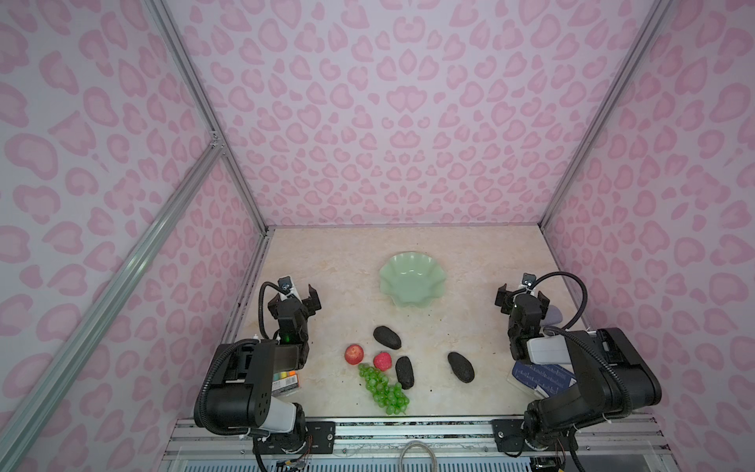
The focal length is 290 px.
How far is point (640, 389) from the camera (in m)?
0.444
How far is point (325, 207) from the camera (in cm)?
119.7
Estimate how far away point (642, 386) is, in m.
0.446
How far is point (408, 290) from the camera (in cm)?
102.9
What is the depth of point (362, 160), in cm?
103.9
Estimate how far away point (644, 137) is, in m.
0.788
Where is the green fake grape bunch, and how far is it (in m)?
(391, 398), 0.760 m
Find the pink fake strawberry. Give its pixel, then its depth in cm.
(382, 361), 83.0 cm
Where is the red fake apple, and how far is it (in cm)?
(354, 354), 84.6 cm
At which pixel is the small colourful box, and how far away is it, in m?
(286, 381), 0.829 m
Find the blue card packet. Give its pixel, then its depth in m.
(545, 379), 0.821 m
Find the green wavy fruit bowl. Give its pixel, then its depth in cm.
(410, 278), 105.5 cm
